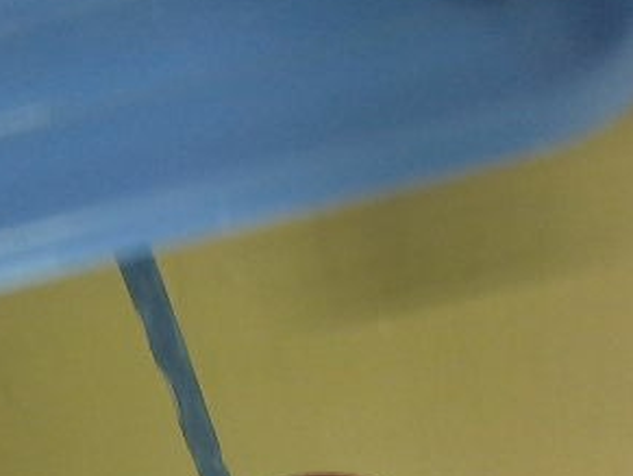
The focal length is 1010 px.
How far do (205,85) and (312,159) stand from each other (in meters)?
0.032

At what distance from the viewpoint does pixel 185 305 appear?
28.0 cm

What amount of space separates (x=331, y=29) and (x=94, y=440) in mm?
158

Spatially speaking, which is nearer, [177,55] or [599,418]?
[177,55]

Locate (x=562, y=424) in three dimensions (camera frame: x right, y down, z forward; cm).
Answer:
(8.2, 6.3, 34.9)

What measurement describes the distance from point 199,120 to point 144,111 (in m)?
0.013

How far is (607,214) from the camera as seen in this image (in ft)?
0.932

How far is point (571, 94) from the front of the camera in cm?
21.5

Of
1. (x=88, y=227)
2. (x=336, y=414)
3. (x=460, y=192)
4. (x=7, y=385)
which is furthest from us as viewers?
(x=336, y=414)

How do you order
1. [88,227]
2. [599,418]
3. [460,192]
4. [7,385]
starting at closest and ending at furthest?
[88,227] → [460,192] → [7,385] → [599,418]

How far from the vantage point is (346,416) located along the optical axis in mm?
326

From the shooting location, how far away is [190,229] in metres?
0.221

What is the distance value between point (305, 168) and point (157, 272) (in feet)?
0.232

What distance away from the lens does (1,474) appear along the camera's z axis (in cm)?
31.7

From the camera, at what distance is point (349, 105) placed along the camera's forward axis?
0.730ft

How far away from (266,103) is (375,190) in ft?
0.101

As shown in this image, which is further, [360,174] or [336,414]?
[336,414]

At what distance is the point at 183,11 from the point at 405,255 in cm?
10.0

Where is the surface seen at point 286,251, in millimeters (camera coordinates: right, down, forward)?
(-8, 4, 273)

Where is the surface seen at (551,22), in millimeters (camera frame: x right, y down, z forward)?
(50, -46, 221)

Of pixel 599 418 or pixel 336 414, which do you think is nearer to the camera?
pixel 336 414

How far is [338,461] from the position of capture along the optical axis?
0.342 metres

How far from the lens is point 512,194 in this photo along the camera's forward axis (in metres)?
0.273
